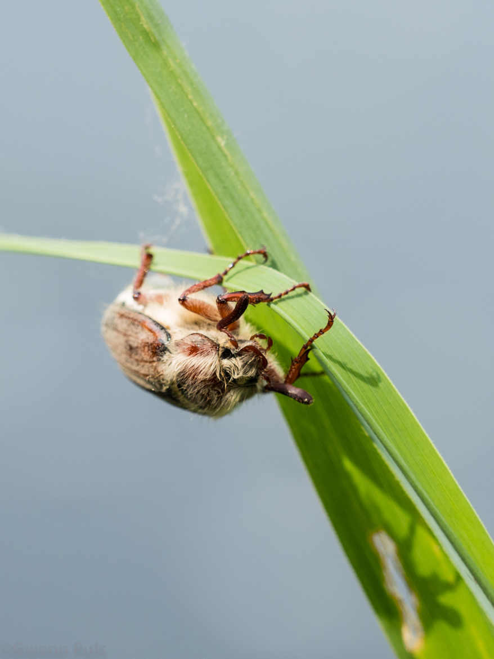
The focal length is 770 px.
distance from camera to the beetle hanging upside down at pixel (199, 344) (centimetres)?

8.6 cm.

